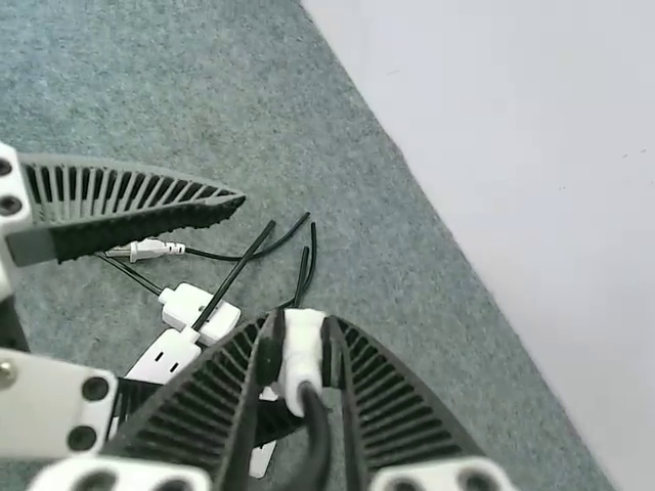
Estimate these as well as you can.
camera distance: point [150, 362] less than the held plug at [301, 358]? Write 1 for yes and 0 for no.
0
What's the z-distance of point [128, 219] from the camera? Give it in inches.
5.5in
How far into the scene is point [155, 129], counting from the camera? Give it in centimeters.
38.2cm
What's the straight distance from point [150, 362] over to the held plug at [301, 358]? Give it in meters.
0.221m
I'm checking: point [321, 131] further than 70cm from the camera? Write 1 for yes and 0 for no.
0
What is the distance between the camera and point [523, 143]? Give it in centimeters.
37.2cm
